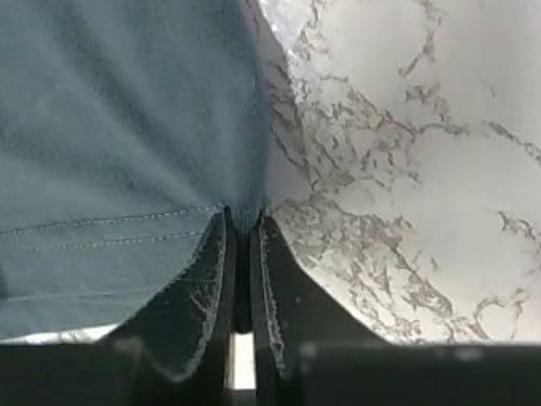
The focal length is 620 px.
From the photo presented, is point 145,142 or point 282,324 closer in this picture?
point 282,324

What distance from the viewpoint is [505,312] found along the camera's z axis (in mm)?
148

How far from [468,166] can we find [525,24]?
3.2 centimetres

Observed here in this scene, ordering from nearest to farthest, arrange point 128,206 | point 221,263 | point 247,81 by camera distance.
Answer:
point 221,263, point 247,81, point 128,206

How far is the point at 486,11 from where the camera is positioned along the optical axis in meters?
0.116

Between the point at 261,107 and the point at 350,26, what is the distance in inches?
1.06

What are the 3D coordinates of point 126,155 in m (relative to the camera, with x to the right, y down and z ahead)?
(-0.036, -0.012, 0.153)

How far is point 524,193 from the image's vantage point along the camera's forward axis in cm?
13.2

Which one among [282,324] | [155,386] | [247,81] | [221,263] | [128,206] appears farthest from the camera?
[128,206]

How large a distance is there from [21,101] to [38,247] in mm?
45

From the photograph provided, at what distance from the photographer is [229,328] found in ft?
0.279

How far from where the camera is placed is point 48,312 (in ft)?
0.621

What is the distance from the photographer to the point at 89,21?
0.138 metres

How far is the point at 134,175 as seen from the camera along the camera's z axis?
15.5 centimetres

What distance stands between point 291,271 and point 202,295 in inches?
0.71

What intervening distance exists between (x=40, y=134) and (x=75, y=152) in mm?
10

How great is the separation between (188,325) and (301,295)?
0.020 m

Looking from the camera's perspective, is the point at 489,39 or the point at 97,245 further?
the point at 97,245

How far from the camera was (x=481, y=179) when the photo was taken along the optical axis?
134 millimetres

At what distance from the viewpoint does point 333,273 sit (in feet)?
0.514

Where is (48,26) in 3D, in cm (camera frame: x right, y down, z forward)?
(-5.2, -4.1, 14.1)

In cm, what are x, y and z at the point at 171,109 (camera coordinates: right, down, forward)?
(-2.3, -2.2, 14.3)

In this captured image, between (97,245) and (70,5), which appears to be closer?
(70,5)
